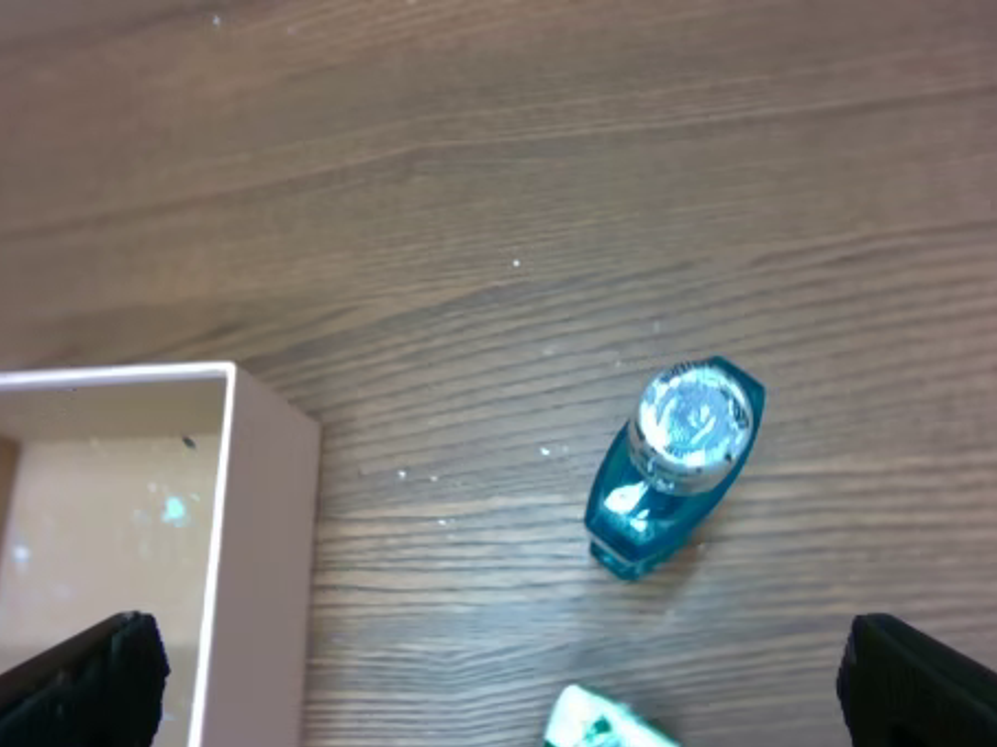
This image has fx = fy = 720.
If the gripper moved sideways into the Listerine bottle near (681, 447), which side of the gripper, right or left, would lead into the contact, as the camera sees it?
right
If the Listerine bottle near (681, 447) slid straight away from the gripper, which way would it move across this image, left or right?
right
